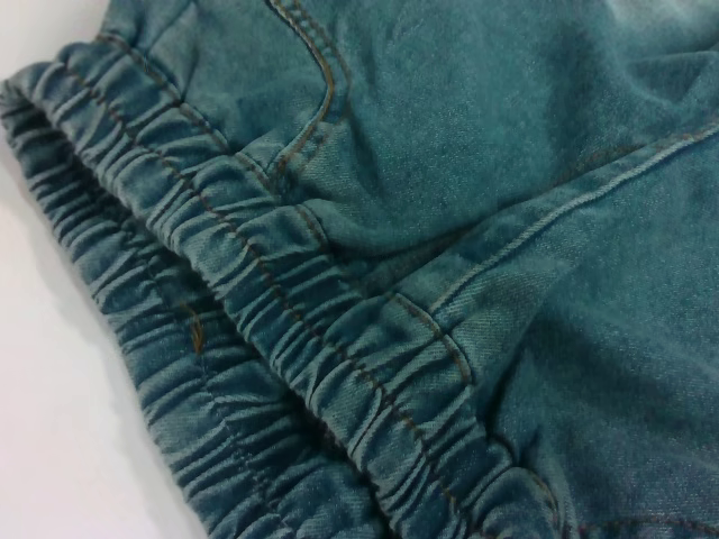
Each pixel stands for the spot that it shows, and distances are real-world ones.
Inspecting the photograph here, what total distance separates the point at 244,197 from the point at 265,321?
0.04 m

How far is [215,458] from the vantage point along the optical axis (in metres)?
0.20

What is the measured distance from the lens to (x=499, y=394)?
23.4cm

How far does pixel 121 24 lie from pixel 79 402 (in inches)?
5.37

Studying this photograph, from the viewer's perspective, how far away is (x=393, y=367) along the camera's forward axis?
212mm

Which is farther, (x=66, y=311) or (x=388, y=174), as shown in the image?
(x=388, y=174)

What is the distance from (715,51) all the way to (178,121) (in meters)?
0.25

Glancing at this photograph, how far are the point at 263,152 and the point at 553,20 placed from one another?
0.494 feet

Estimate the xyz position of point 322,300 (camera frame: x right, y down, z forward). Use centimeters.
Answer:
(-0.9, 0.9, 22.2)

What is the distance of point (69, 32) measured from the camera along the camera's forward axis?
0.26m

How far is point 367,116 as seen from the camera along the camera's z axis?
261 millimetres

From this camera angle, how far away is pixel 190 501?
196 millimetres

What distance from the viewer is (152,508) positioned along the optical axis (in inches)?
7.60

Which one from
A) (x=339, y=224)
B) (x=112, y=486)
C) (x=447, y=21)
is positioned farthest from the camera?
(x=447, y=21)

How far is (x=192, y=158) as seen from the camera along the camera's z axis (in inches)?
9.09

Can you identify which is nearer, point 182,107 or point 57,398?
point 57,398

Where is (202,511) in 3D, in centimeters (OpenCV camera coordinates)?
(-4.2, 6.8, 19.5)

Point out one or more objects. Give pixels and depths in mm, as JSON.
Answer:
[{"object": "waistband", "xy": [226, 372], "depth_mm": 213}]
